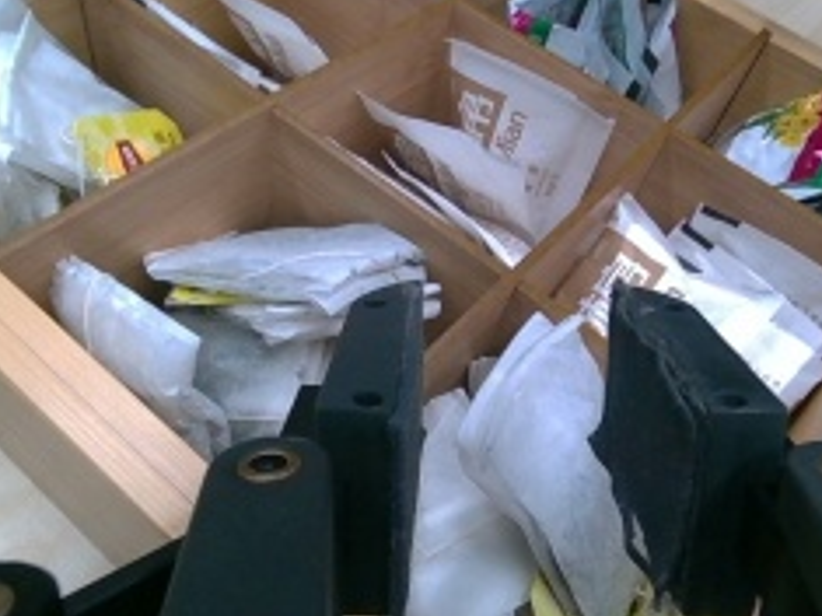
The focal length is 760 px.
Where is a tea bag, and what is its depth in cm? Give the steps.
Location: (141, 344)
Opposite edges: (56, 265), (227, 421)
Span in pixels = √((227 − 56)² + (421 − 265)²) = 231 px
Actual span ≈ 4.4 cm
Distance = focal length × actual span ÷ span in pixels = 760 × 4.4 ÷ 231 = 14.5 cm
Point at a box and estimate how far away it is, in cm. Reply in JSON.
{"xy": [260, 173], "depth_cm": 18.0}
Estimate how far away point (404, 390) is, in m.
0.082
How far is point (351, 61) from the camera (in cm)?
18.7
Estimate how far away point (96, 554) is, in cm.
17.9
